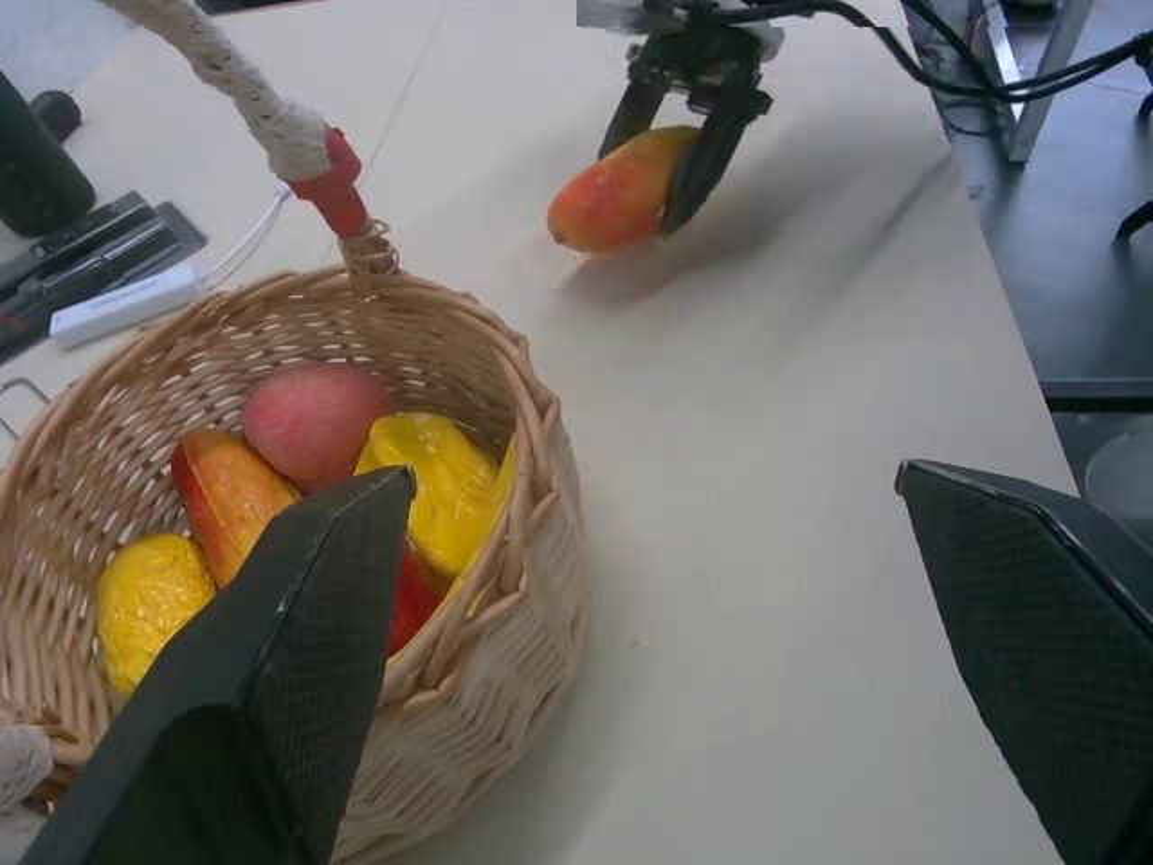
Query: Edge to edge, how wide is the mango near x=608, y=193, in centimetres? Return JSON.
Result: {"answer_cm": 4.6}
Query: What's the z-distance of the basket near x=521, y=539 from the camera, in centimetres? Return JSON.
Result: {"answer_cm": 17.6}
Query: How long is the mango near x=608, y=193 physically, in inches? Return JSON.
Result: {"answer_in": 2.9}
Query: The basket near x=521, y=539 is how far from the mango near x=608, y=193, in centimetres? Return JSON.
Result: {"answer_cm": 23.6}
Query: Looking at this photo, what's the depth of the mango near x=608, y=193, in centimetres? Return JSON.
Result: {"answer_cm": 35.8}
